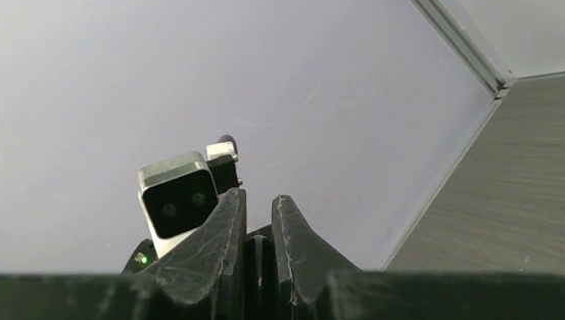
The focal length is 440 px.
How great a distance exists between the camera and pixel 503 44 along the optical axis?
87.6 cm

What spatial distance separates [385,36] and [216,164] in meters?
0.712

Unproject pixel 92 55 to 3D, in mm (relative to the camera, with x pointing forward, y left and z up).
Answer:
(697, 307, 168)

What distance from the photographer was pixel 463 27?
908mm

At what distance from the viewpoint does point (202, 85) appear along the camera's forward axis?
2.505 ft

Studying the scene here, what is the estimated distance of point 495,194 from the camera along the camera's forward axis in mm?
740

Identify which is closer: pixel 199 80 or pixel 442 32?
pixel 199 80

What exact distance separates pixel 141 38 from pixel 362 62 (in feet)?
1.373

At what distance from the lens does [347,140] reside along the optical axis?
867mm

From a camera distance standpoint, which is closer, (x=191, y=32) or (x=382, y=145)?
(x=191, y=32)

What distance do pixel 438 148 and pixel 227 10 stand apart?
51.7 cm

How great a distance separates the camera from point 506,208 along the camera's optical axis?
0.702m

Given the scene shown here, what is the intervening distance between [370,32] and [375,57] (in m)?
0.051

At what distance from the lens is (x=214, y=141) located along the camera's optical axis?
2.541 ft

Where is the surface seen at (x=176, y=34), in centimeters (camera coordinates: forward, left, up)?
(74.4, 18.2, 21.5)

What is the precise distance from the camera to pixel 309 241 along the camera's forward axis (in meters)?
0.102

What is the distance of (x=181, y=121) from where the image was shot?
752 mm

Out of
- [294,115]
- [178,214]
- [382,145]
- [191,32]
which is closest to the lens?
[178,214]

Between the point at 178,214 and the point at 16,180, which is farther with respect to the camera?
the point at 16,180

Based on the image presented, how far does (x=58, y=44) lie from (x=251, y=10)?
32.9 cm

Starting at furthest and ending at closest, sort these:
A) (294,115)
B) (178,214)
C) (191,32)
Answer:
(294,115) → (191,32) → (178,214)

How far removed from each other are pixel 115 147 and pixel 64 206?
12.1 centimetres

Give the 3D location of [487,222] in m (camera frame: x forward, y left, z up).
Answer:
(0.712, -0.326, -0.099)
